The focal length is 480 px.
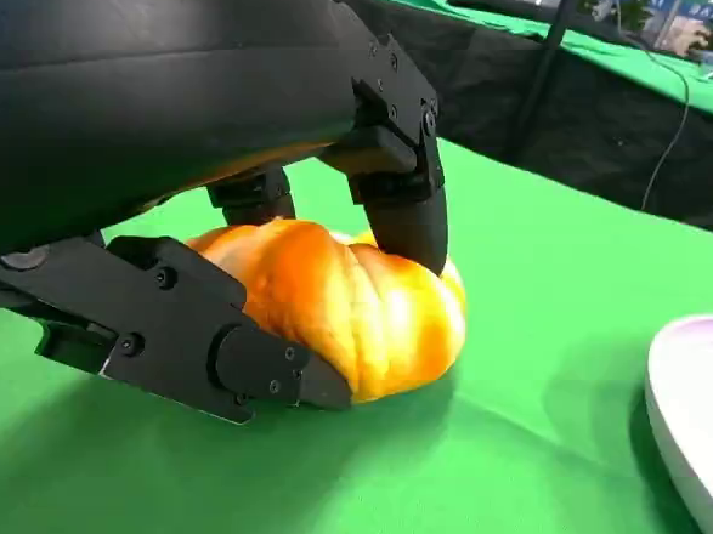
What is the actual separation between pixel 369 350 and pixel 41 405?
0.099 m

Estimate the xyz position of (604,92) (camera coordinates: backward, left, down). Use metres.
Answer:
(-0.755, -0.398, -0.282)

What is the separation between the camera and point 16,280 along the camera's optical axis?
0.066 m

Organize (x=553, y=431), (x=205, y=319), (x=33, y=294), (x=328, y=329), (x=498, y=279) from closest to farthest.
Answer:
(x=33, y=294) → (x=205, y=319) → (x=328, y=329) → (x=553, y=431) → (x=498, y=279)

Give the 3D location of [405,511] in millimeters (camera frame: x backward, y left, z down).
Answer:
(-135, -14, 70)

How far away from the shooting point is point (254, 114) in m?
0.069

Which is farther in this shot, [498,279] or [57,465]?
[498,279]

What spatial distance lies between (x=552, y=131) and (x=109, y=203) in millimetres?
868

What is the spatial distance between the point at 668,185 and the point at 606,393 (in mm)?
739

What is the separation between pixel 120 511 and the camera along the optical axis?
120 millimetres

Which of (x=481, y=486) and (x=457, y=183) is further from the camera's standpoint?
(x=457, y=183)

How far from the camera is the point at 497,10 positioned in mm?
1006

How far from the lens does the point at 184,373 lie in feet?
0.289

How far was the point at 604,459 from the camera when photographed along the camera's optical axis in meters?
0.166

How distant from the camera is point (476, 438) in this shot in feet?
0.534

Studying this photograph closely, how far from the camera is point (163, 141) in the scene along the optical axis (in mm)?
61

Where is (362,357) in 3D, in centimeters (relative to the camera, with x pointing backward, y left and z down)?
(-12.7, -0.2, 2.4)

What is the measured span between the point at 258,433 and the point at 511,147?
0.811 meters

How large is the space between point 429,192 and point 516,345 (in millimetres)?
108

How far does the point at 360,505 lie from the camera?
0.134m

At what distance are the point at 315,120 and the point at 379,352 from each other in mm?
70

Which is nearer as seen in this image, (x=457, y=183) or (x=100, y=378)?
(x=100, y=378)

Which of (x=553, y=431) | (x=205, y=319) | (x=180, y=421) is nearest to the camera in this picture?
(x=205, y=319)
